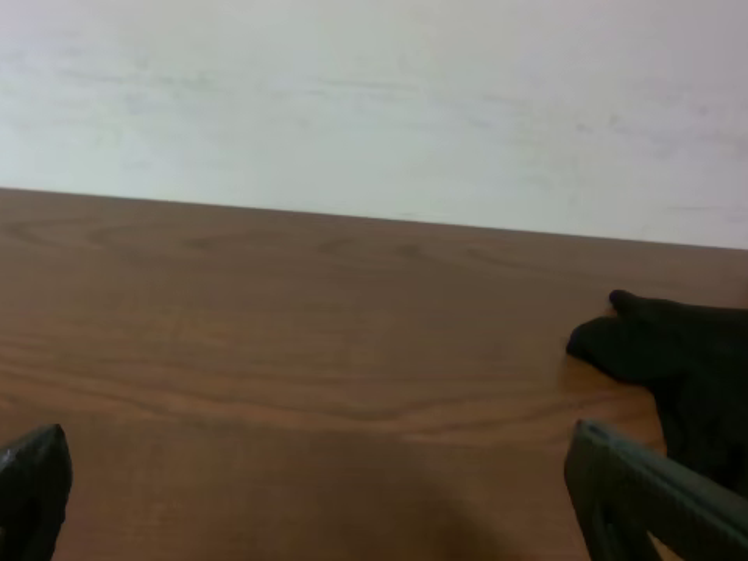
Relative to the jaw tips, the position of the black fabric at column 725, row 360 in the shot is higher.
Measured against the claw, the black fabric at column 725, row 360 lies right.
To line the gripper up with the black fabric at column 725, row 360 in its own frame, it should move 31.5 cm right and 14.6 cm down.
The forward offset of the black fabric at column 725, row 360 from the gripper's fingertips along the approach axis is 25.4 cm.
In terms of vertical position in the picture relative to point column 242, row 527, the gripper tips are further up.
